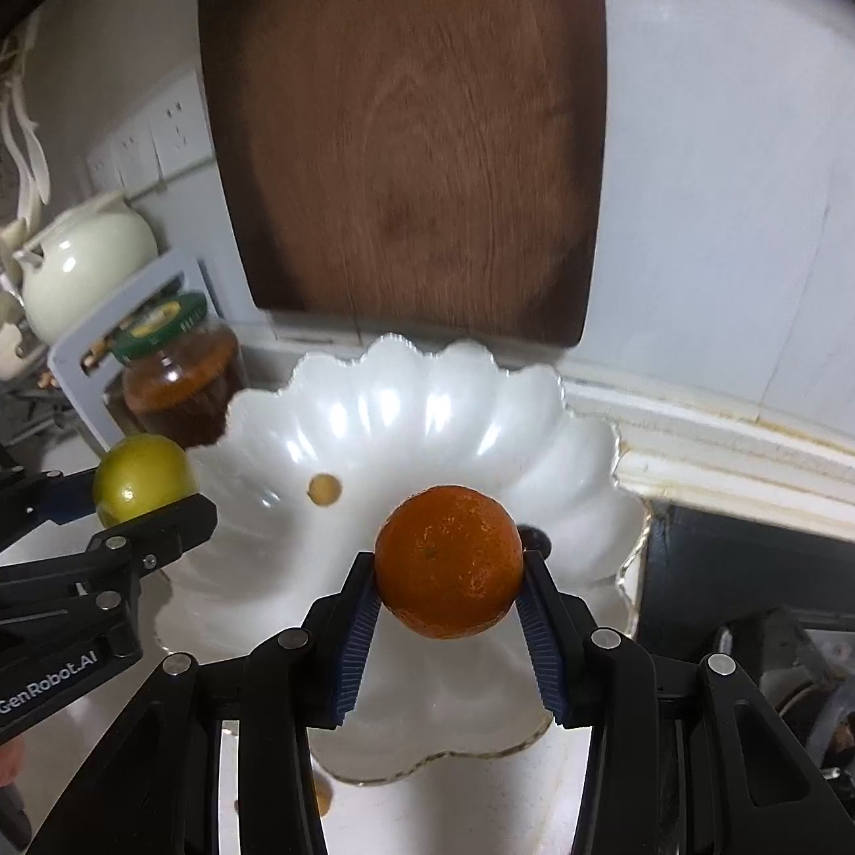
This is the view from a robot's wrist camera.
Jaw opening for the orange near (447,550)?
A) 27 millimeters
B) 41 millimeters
B

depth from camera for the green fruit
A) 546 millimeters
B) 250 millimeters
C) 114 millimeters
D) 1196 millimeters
C

